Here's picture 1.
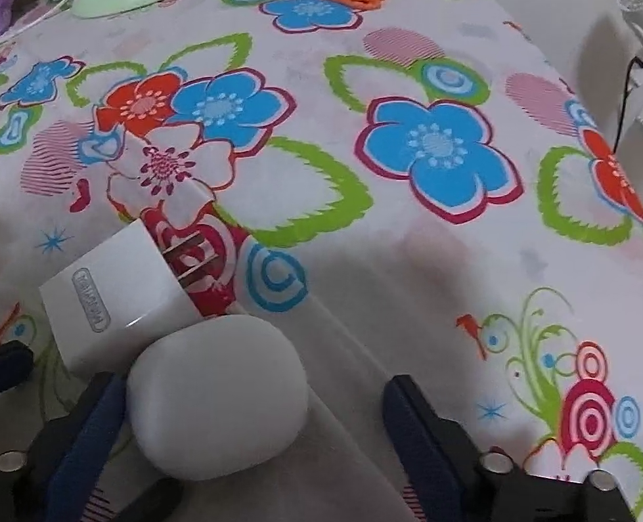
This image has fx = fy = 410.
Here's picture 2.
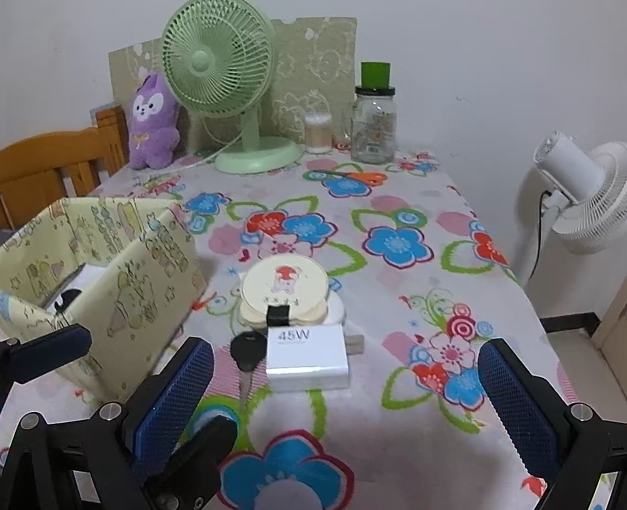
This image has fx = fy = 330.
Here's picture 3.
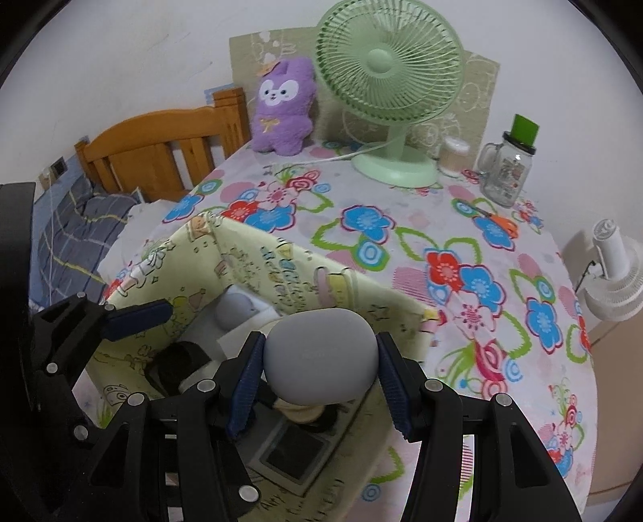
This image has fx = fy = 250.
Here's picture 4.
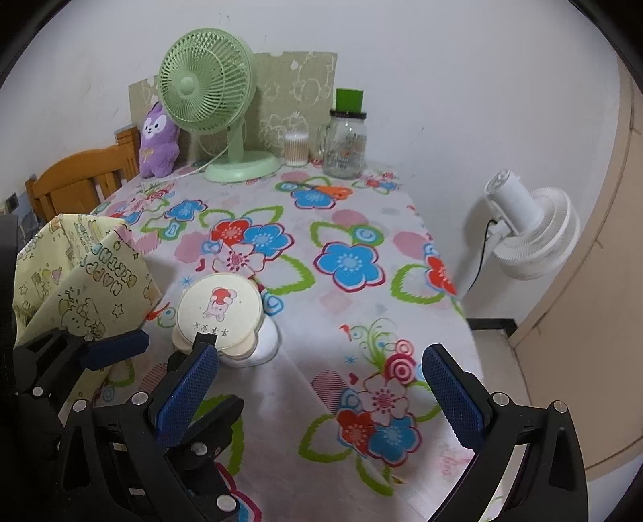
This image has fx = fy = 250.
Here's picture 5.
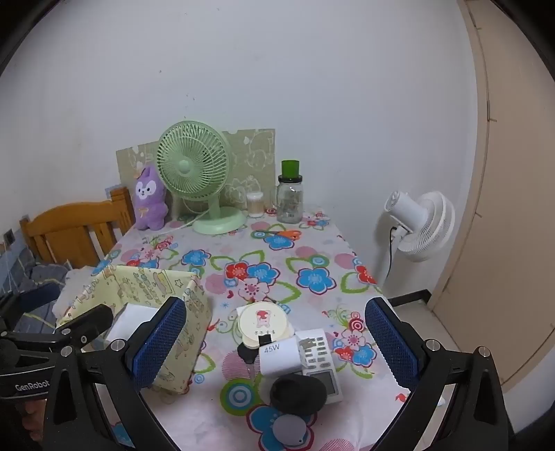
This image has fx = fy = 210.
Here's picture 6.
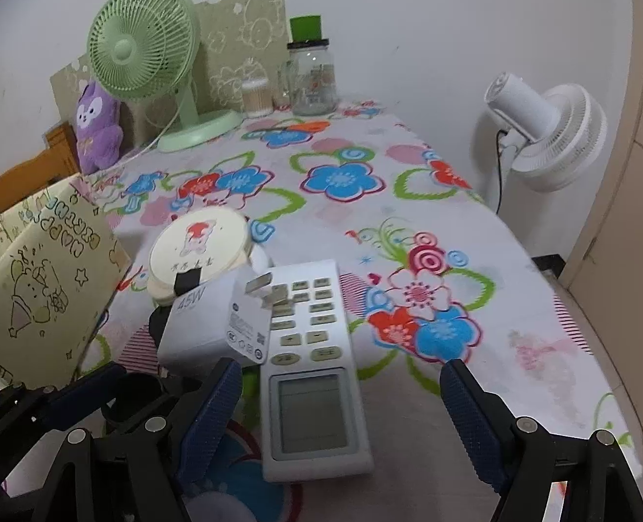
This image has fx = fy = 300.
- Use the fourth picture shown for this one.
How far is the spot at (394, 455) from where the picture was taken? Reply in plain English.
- Relative to the camera, the spot at (394, 455) sits at a depth of 13.3 cm.
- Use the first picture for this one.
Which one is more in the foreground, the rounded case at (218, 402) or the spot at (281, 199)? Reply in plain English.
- Between the rounded case at (218, 402) and the spot at (281, 199), the one more in the foreground is the rounded case at (218, 402).
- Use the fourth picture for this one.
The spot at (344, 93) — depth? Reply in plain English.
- The distance between the lens and the spot at (344, 93) is 36.1 cm.
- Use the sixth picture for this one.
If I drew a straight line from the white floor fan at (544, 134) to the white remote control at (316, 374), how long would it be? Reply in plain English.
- Taking depth into account, the white floor fan at (544, 134) and the white remote control at (316, 374) are 65.1 cm apart.
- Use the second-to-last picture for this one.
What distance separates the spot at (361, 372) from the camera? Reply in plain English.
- The image puts the spot at (361, 372) at a depth of 23.5 cm.
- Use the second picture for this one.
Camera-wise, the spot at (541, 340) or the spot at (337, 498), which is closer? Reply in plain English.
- The spot at (541, 340) and the spot at (337, 498) differ in depth, and the closer of them is the spot at (337, 498).
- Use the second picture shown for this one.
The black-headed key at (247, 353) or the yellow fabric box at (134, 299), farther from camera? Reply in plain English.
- When the black-headed key at (247, 353) and the yellow fabric box at (134, 299) are compared by camera distance, the farther is the black-headed key.
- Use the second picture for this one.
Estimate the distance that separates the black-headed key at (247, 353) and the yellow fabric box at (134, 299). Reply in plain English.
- distance from the black-headed key at (247, 353) to the yellow fabric box at (134, 299) is roughly 9.7 cm
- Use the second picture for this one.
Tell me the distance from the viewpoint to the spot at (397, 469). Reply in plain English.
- The spot at (397, 469) lies at roughly 16.7 cm from the camera.
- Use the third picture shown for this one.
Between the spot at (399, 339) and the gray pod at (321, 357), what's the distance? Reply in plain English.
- The estimated distance from the gray pod at (321, 357) to the spot at (399, 339) is 7.2 cm.
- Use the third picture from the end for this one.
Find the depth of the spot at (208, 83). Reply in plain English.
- Relative to the camera, the spot at (208, 83) sits at a depth of 27.6 cm.
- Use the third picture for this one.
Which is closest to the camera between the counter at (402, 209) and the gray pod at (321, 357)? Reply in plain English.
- Of the two, the counter at (402, 209) and the gray pod at (321, 357), the one nearest the camera is the gray pod.
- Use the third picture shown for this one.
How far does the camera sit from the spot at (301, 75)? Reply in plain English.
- The spot at (301, 75) sits 37.0 cm from the camera.
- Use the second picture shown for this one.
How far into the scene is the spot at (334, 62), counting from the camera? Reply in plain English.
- Measured from the camera, the spot at (334, 62) is 59.7 cm away.
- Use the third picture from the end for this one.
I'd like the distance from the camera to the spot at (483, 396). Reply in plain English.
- The camera sees the spot at (483, 396) at a depth of 6.4 cm.
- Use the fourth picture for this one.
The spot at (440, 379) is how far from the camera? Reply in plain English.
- From the lens, the spot at (440, 379) is about 8.8 cm away.
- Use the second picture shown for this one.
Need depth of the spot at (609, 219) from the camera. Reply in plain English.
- The spot at (609, 219) is at a depth of 43.1 cm.
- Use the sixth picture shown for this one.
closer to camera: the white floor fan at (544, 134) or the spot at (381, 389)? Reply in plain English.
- Between the spot at (381, 389) and the white floor fan at (544, 134), the nearer to the camera turns out to be the spot at (381, 389).
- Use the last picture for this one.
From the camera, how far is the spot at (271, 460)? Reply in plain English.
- The spot at (271, 460) has a depth from the camera of 9.9 cm.
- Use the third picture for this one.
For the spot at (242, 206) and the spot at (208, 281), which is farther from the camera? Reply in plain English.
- Ranking the spot at (242, 206) and the spot at (208, 281) by depth, the farther comes out as the spot at (242, 206).
